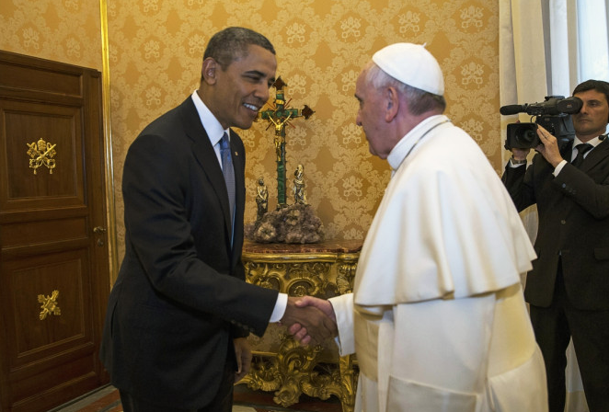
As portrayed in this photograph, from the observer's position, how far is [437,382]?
1.48 meters

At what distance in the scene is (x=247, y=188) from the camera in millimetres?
4664

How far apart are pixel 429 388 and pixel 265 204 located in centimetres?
284

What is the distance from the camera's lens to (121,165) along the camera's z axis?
508cm

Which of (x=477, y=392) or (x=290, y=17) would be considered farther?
(x=290, y=17)

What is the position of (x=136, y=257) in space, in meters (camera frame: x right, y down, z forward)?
(-0.58, 0.18, 1.96)

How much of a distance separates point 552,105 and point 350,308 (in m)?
1.77

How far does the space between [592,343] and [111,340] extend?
238 cm

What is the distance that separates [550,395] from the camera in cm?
315

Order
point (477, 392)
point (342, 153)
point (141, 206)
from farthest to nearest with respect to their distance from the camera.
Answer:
1. point (342, 153)
2. point (141, 206)
3. point (477, 392)

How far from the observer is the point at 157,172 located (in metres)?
1.84

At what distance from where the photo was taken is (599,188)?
112 inches

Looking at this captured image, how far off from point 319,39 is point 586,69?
192cm

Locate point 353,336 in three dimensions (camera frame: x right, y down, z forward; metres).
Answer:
(0.18, 0.48, 2.09)

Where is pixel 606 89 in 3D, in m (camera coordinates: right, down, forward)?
(1.65, -0.63, 3.06)

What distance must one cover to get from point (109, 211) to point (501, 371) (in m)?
4.26

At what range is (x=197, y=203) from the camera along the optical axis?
1.92 meters

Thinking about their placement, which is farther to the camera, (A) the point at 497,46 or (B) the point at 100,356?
(A) the point at 497,46

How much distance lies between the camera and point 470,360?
4.84 ft

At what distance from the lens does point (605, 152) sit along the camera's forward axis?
304cm

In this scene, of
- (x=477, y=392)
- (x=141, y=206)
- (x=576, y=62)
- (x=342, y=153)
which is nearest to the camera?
(x=477, y=392)

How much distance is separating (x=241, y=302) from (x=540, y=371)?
3.19 ft

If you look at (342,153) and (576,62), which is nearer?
(576,62)
